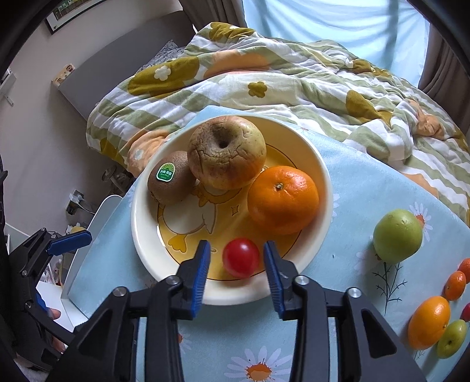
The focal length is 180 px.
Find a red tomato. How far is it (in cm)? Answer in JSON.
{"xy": [240, 256], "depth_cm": 12.3}
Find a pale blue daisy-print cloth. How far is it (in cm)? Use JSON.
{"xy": [238, 342], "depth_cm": 12.9}
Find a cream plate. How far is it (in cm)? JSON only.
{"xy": [167, 234], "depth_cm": 18.3}
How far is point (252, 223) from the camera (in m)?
0.170
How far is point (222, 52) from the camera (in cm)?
54.8
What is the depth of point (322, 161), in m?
0.148
